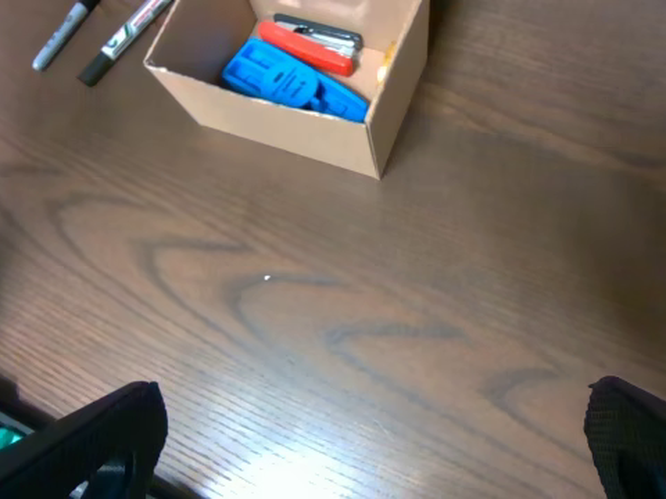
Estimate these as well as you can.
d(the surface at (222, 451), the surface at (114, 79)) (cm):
39.0
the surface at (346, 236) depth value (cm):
40.3
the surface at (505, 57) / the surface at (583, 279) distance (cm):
22.3
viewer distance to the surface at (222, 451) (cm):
37.8
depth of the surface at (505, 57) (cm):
41.8
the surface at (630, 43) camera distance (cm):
39.9
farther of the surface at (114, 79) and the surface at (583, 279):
surface at (114, 79)
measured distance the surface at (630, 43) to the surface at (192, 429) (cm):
52.8
